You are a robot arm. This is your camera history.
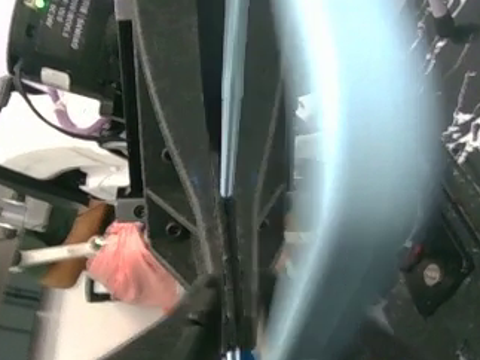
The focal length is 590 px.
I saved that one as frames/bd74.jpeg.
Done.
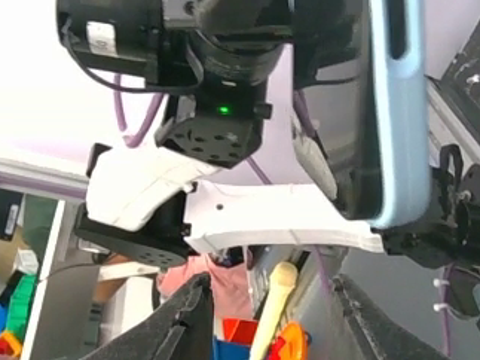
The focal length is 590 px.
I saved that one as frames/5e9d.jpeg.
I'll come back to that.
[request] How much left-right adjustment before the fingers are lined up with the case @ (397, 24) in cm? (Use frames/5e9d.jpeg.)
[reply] right: 3.0
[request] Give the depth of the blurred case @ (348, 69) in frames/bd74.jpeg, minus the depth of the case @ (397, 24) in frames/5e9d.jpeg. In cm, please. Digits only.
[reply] -8.0
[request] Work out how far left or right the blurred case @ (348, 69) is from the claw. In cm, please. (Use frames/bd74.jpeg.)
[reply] right: 0.9
